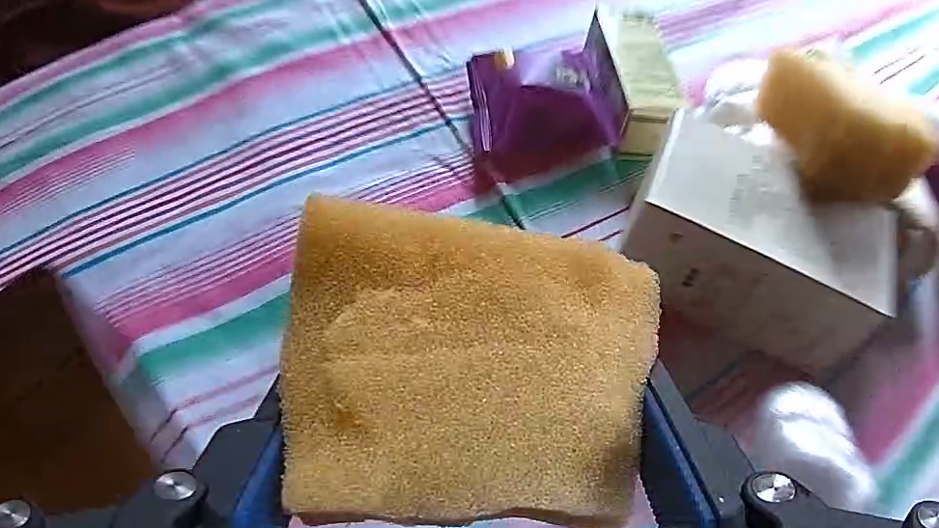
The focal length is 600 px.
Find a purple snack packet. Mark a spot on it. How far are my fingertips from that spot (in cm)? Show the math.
Where the fingertips would meet: at (470, 366), depth ≈ 13.1 cm
Purple snack packet: at (535, 100), depth ≈ 23.8 cm
Ahead = object depth − fingertip depth = 23.8 − 13.1 = 10.7 cm
Right of the fingertips ≈ 2.7 cm
Down from the fingertips ≈ -8.0 cm
Straight-line distance = √(ahead² + right² + down²) = √(10.7² + 2.7² + (-8.0)²) = 13.6 cm
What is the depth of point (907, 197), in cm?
20.5
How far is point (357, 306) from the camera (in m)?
0.101
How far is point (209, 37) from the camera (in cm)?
29.1
